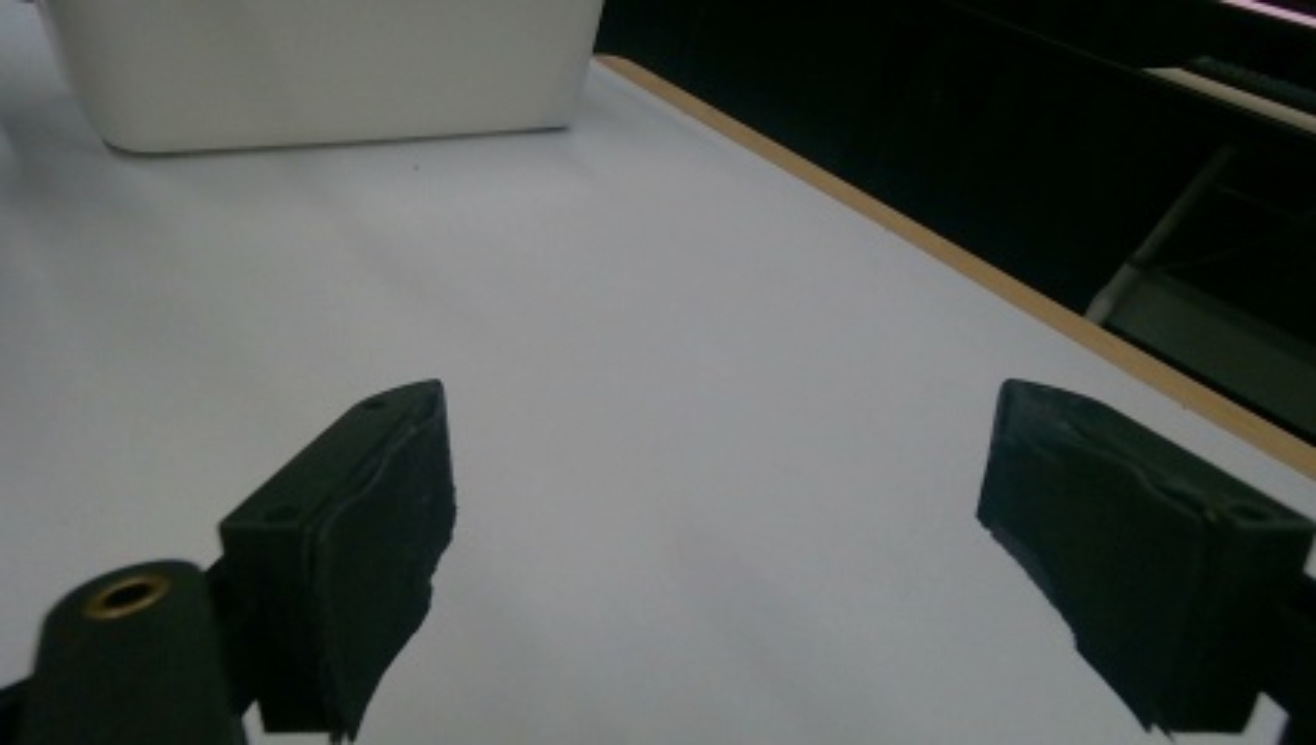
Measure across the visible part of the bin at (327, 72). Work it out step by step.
Real span ~ 26.0 cm
Edge pixels: (66, 77), (585, 77)
Span in the image = 585 - 66 = 519 px
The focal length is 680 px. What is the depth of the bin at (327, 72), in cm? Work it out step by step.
Depth = focal length * real span / span in the image = 680 * 26.0 / 519 = 34.1 cm
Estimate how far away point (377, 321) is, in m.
0.261
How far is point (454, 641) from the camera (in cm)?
17.2
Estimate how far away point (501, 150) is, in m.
0.411
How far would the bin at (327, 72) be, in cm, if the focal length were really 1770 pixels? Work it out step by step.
Depth = focal length * real span / span in the image = 1770 * 26.0 / 519 = 88.7 cm
